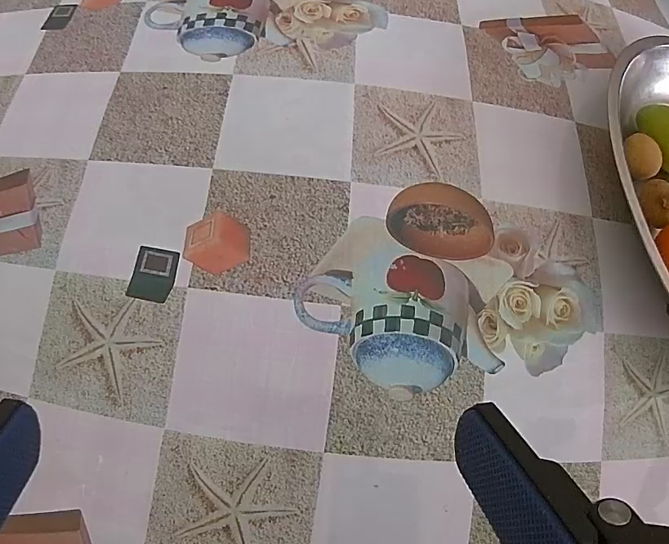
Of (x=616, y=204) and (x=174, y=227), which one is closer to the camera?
(x=174, y=227)

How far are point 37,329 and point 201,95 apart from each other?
0.147 m

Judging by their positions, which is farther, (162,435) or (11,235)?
(11,235)

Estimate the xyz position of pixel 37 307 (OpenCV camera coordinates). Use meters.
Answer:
(-0.136, 0.018, 0.203)

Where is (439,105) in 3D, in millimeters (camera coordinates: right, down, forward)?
(59, -88, 258)

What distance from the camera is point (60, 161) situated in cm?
22.9

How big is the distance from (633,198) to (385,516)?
0.184 meters

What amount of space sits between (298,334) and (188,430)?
6.1 centimetres

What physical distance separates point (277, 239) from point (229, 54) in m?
0.118

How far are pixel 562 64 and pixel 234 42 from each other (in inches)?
8.09

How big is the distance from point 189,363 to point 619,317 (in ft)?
0.688

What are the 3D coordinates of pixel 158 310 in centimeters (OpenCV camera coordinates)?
(-7.6, 1.7, 20.8)

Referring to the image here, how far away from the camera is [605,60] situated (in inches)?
11.21

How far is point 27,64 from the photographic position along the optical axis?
250mm

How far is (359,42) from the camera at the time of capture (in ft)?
0.881

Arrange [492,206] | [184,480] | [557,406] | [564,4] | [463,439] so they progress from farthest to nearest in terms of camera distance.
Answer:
[564,4]
[492,206]
[557,406]
[184,480]
[463,439]

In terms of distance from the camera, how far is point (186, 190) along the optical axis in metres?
0.229

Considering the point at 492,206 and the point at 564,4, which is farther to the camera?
the point at 564,4

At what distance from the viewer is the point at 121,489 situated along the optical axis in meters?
0.182

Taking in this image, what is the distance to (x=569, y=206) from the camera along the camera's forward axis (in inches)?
9.65

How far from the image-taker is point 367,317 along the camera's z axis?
0.215m

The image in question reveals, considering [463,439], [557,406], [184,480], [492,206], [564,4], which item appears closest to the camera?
[463,439]

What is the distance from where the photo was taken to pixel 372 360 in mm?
209
